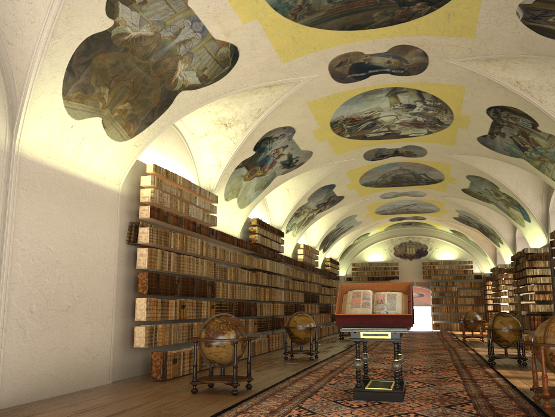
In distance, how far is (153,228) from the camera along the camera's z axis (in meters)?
11.9

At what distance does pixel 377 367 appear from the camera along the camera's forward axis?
13718 millimetres

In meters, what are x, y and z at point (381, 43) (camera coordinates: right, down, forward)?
(2.38, -3.76, 12.21)

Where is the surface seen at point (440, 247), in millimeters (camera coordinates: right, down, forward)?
(11837, 2864, 38462)

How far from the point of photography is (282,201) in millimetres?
23013

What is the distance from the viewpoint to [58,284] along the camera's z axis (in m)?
9.51

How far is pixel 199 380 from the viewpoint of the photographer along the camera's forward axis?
9650 mm

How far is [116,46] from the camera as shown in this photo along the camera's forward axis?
371 inches

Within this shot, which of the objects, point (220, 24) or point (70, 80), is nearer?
point (70, 80)

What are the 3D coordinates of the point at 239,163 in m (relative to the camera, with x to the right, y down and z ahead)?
(-1.15, -1.37, 16.26)

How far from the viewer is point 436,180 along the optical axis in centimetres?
2450

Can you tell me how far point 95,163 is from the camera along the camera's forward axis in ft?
35.1

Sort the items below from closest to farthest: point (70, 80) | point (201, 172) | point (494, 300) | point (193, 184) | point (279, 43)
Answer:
1. point (70, 80)
2. point (279, 43)
3. point (193, 184)
4. point (201, 172)
5. point (494, 300)

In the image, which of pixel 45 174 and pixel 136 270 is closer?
pixel 45 174

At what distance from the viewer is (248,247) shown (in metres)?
18.4

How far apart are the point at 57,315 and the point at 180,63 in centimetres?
543

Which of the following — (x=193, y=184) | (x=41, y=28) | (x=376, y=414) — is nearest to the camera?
(x=376, y=414)

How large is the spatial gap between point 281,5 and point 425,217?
87.5 feet

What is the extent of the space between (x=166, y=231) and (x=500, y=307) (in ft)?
69.8

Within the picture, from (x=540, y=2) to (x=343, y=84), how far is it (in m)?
5.59

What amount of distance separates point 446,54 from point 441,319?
27.9m

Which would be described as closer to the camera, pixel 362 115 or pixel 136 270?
pixel 136 270

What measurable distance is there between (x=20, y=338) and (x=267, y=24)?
7.45 m
